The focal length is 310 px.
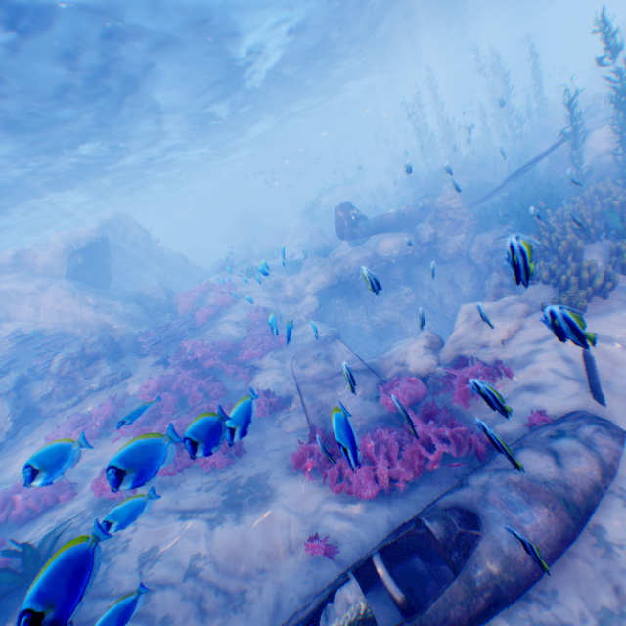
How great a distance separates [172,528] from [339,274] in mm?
14080

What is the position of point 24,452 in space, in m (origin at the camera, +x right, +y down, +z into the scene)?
(-9.90, 4.79, 10.76)

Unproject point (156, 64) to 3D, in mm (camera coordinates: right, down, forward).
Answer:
(-7151, -11339, 14258)

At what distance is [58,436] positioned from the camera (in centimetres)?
1020

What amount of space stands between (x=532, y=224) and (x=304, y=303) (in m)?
10.9

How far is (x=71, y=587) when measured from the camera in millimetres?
1578

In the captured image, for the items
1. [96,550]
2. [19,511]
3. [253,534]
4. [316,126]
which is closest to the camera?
[96,550]

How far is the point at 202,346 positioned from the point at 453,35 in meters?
48.7

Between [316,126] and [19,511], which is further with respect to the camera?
[316,126]

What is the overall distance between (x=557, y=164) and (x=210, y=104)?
21671 millimetres

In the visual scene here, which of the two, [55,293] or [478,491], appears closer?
[478,491]

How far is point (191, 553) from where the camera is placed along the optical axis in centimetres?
530

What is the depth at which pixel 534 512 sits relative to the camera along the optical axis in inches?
161

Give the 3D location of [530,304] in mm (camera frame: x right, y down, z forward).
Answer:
(5457, -208, 7848)

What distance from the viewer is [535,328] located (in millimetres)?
7234

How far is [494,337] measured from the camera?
7512 millimetres

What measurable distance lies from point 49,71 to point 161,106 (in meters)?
7.83

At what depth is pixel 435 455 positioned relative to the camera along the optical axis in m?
5.64

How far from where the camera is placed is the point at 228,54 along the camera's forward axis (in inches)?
651

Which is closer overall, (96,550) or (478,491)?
(96,550)

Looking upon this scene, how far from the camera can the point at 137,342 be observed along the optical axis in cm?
1448

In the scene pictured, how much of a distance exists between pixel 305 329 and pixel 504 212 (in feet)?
37.0

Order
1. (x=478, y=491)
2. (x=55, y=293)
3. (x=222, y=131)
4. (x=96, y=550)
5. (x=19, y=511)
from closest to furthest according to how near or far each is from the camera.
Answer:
(x=96, y=550) < (x=478, y=491) < (x=19, y=511) < (x=55, y=293) < (x=222, y=131)
